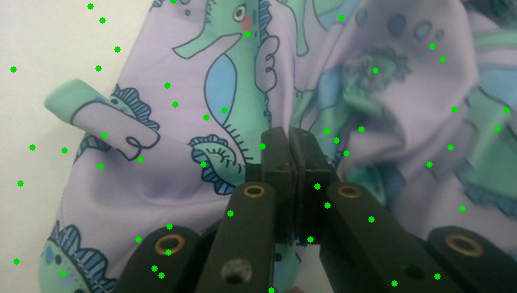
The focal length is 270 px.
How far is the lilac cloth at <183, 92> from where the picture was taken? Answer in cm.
11.4 centimeters.

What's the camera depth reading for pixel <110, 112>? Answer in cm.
9.0 centimeters.

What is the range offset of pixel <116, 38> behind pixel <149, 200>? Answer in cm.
4.2 centimeters.

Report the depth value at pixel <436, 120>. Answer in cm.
10.8 centimeters.

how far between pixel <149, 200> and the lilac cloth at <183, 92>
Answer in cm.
4.7 centimeters.

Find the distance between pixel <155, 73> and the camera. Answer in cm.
11.5 centimeters.

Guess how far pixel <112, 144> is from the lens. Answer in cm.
8.9 centimeters.

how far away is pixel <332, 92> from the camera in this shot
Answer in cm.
12.0 centimeters.

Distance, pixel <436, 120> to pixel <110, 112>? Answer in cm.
12.5 centimeters.

